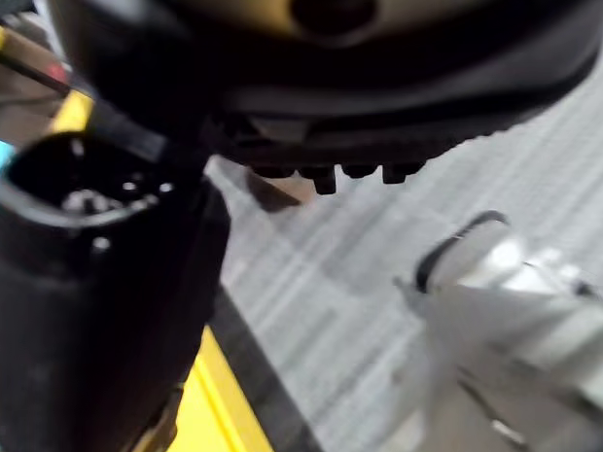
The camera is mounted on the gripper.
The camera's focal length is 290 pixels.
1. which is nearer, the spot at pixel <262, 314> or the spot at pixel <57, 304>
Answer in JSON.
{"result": "spot at pixel <57, 304>"}
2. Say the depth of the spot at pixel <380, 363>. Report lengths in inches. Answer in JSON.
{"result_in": 21.4}
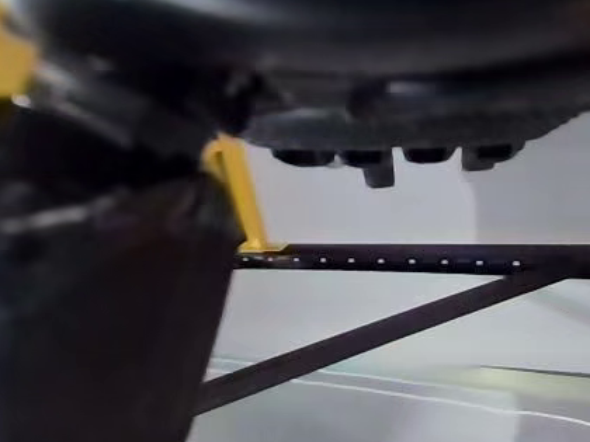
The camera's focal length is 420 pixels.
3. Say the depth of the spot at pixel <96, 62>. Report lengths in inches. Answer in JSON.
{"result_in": 2.1}
